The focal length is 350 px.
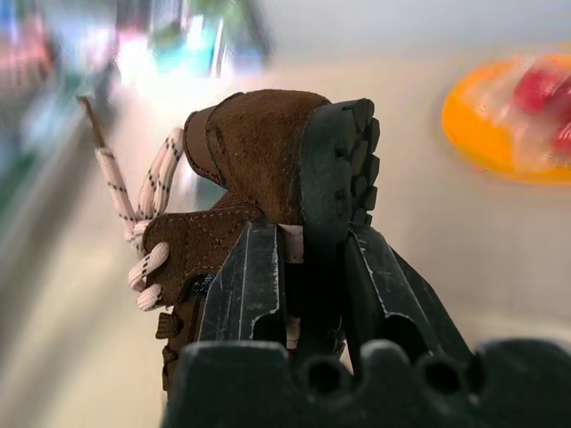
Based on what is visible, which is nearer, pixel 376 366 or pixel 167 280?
pixel 376 366

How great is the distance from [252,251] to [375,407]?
38 millimetres

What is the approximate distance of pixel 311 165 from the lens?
0.087 metres

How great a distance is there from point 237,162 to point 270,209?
0.021 m

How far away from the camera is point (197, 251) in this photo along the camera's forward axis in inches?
4.71

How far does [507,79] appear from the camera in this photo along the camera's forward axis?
0.383m

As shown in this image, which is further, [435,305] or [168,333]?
[168,333]

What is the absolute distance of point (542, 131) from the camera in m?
0.334

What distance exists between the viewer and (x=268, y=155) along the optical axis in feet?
0.310

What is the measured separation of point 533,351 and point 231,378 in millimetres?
51

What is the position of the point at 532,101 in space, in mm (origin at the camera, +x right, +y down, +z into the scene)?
(253, -114, 350)

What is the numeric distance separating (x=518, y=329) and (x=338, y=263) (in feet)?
0.894

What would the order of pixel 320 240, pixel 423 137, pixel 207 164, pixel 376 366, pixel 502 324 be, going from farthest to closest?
pixel 423 137 → pixel 502 324 → pixel 207 164 → pixel 320 240 → pixel 376 366

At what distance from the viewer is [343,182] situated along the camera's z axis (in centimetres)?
8.5

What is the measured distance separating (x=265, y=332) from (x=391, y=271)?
29 mm

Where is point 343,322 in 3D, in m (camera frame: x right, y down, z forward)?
(0.015, 0.026, 0.084)

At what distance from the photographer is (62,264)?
489mm

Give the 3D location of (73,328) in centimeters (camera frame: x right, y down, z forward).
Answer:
(-25.1, 13.9, 42.2)

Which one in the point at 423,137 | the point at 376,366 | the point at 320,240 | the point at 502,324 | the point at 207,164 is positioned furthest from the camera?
the point at 423,137

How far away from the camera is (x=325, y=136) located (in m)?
0.087

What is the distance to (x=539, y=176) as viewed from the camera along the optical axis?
332 millimetres
